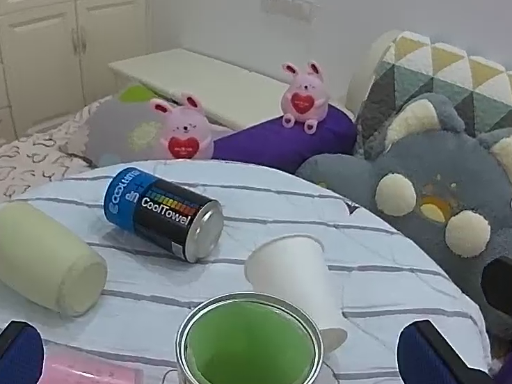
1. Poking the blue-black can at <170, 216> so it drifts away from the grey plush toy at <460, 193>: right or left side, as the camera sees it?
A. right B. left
A.
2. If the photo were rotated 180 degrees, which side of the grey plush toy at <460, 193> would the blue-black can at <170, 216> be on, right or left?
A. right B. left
A.
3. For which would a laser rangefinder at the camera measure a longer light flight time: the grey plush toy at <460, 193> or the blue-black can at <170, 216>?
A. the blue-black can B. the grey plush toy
B.
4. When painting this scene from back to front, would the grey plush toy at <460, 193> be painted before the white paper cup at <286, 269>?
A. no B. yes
B.
